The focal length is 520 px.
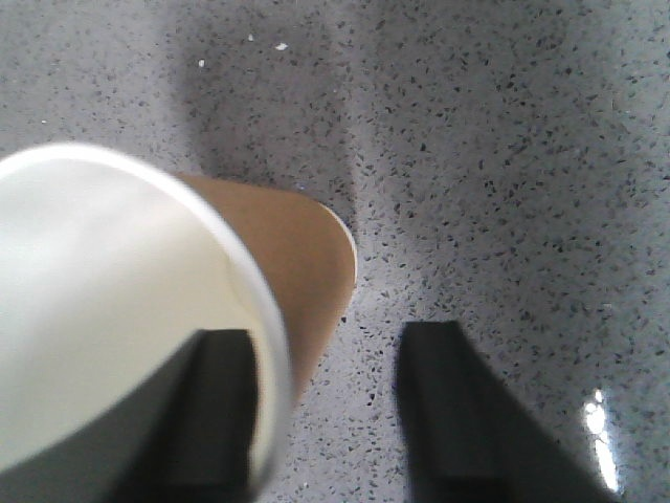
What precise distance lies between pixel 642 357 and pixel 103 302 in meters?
0.184

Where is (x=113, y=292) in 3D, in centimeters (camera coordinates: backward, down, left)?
(-14.6, 1.7, 5.8)

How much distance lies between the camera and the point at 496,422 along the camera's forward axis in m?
0.073

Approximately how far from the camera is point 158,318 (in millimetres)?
158

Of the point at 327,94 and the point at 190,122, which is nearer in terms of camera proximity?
the point at 327,94

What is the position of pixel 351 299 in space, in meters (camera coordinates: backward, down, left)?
(-0.223, 0.029, -0.013)

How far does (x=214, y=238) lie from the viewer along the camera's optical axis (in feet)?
0.556

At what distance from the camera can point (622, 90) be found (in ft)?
0.610

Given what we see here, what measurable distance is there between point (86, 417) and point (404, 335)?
0.089 metres

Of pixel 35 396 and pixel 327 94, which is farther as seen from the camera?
pixel 327 94

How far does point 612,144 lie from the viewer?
188mm

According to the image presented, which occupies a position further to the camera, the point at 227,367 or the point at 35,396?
the point at 35,396

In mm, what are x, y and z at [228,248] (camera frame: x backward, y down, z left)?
(-86, 3, 15)

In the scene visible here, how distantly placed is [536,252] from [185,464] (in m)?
0.166

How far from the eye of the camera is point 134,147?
0.852 feet

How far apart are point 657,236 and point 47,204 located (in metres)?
0.195

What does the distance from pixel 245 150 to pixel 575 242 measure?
143mm

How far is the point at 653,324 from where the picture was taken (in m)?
0.186

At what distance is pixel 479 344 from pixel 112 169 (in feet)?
0.520

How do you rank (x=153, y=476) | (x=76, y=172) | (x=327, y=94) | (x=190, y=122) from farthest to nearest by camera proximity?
(x=190, y=122)
(x=327, y=94)
(x=76, y=172)
(x=153, y=476)

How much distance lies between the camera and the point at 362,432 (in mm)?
226

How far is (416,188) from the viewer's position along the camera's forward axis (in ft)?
0.697

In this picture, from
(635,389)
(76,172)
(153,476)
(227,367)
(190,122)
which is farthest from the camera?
(190,122)
